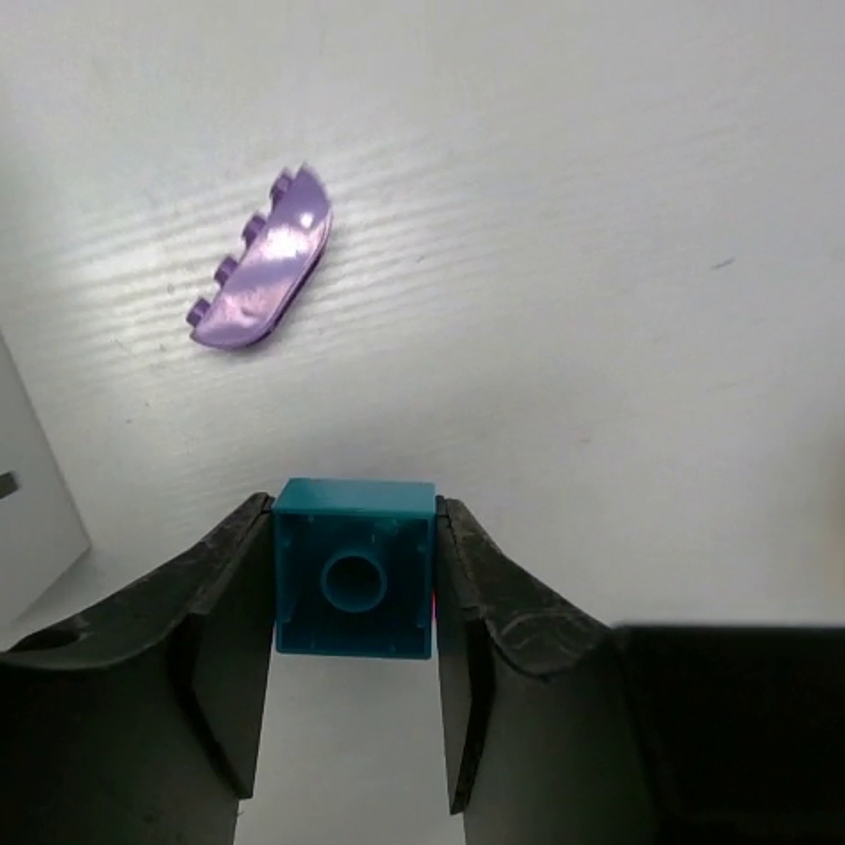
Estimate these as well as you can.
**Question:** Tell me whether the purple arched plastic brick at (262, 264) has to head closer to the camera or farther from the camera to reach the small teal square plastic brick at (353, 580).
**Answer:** closer

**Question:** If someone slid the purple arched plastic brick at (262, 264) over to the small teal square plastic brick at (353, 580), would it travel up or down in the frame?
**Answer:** down

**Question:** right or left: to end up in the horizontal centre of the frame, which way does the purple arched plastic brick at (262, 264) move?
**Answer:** right

